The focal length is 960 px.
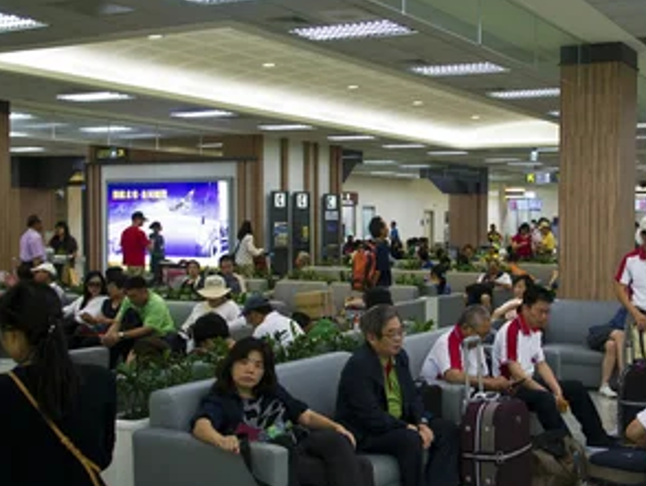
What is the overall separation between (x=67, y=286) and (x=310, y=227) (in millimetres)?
10561

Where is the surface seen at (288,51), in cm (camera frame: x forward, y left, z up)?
(1375, 46, 268)

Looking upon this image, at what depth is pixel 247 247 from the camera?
16268mm

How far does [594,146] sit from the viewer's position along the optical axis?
1039 centimetres

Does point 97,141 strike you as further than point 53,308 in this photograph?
Yes

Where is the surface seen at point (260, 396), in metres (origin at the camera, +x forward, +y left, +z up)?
(4.69, 0.30, -0.75)

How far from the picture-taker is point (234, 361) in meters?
4.59

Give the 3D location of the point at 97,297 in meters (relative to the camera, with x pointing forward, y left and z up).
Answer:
(9.34, 2.09, -0.52)

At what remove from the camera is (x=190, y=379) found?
5232 millimetres

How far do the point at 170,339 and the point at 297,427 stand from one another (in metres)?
3.44

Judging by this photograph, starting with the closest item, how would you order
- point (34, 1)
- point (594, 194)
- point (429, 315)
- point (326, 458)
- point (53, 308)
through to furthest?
1. point (53, 308)
2. point (326, 458)
3. point (34, 1)
4. point (594, 194)
5. point (429, 315)

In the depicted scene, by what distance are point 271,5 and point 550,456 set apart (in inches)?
186

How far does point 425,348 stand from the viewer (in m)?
6.62

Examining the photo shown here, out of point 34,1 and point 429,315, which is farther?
point 429,315

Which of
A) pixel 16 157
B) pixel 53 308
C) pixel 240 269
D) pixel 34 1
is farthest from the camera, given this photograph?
pixel 16 157

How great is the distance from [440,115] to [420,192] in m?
21.2

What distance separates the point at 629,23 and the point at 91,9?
16.8ft

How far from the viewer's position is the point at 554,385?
607 cm

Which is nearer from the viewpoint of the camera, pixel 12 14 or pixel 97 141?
pixel 12 14

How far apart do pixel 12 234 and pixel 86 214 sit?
309 inches

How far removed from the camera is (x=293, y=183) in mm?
21956

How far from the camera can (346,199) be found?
2993cm

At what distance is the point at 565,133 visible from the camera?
34.9ft
